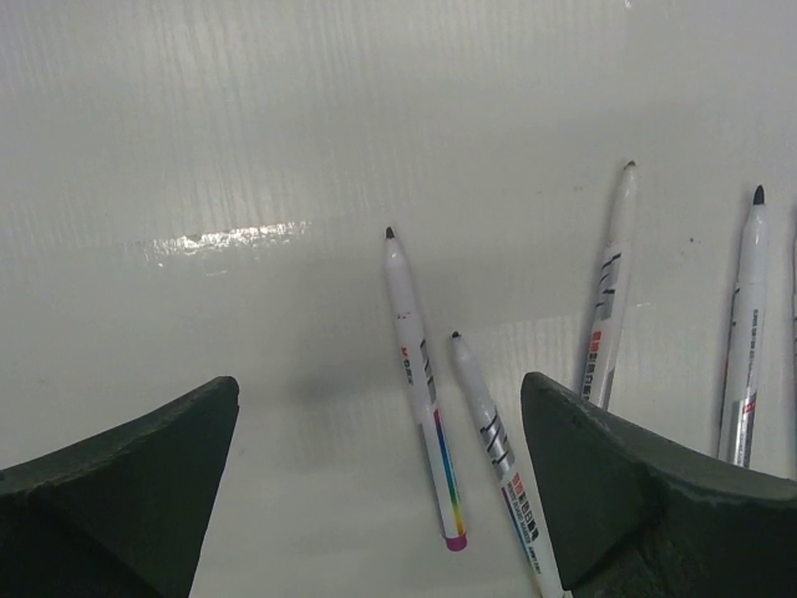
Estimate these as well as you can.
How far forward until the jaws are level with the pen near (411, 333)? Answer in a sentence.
Ignoring sideways offset, the pen near (411, 333) is ahead of the fingertips along the approach axis by 3.4 cm.
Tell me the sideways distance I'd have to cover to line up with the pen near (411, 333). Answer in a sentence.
The horizontal offset in the image from the tool tip to the pen near (411, 333) is 1.1 cm to the right.
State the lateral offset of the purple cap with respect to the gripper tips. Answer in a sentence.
The horizontal offset in the image from the tool tip to the purple cap is 3.0 cm to the right.
